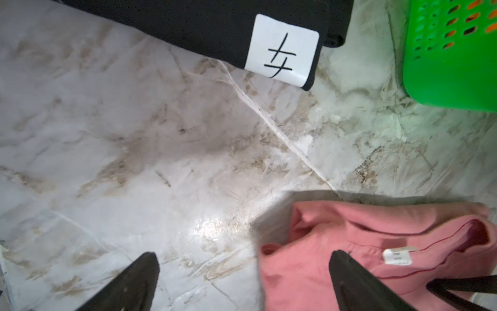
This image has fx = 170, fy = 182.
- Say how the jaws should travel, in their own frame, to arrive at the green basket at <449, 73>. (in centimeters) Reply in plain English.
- Expressed in the hand's own frame, the displacement to the green basket at <449, 73> is 15.9cm right, 8.3cm up and 8.7cm forward.
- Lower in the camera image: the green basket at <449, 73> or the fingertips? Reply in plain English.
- In the camera image, the fingertips appear lower than the green basket at <449, 73>.
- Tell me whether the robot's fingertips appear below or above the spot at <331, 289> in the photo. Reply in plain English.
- In the photo, the robot's fingertips are above the spot at <331, 289>.
